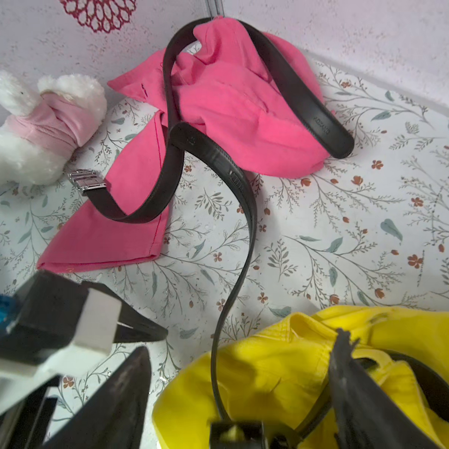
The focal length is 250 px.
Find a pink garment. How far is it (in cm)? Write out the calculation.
Position in the image: (60, 125)
Edge pixels: (40, 146), (64, 99)
Apparent size = sqrt((64 - 40)**2 + (146 - 99)**2) = 53 px
Physical size ~ 8.4 cm
Distance from the camera = focal length * physical size / apparent size = 250 * 8.4 / 53 = 39.6 cm
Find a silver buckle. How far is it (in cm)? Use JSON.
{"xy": [84, 178], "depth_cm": 44.2}
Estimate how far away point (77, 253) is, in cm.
39.2
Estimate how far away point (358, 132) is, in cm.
41.3
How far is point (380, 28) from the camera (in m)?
0.43
